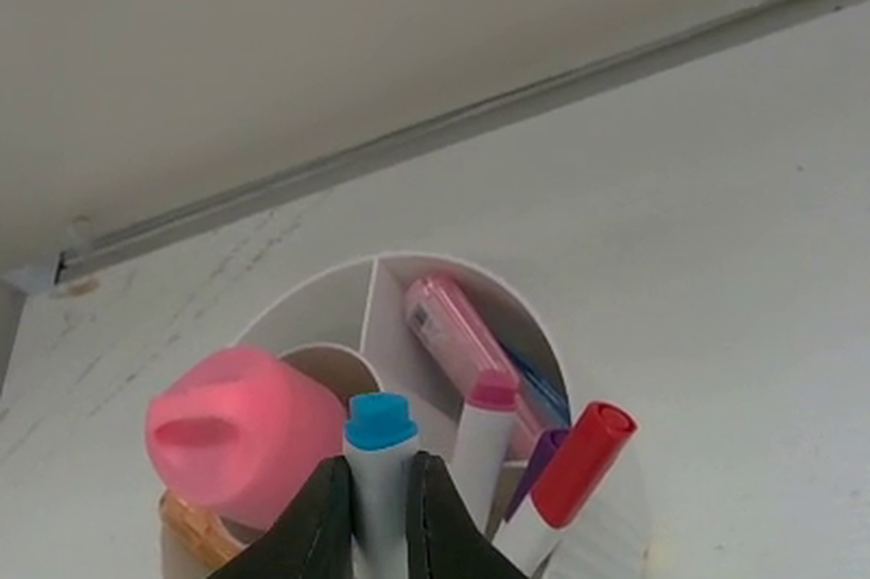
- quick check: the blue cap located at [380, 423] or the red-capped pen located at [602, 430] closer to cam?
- The nearer one is the blue cap.
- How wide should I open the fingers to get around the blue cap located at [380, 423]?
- I'd put it at 1.1 cm.
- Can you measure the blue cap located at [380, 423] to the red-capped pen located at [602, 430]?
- It comes to 6.9 cm.
